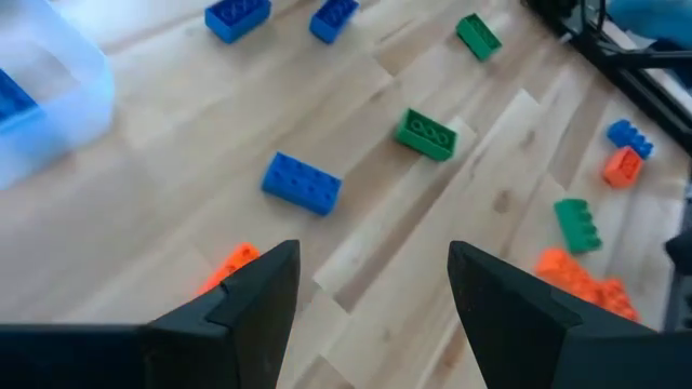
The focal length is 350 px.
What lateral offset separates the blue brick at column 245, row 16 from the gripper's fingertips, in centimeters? About 11.5cm left, I think.
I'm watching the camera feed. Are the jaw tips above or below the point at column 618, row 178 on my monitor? The jaw tips appear below the point at column 618, row 178 in the camera image.
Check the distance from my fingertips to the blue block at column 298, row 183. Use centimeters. About 20.4cm.
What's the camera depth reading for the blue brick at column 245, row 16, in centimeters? Close to 35.3cm.
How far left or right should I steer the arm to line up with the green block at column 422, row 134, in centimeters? Estimate: 6.9cm right.
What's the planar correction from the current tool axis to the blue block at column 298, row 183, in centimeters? The gripper should go 5.4cm left and 3.7cm down.
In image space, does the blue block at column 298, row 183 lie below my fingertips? No.
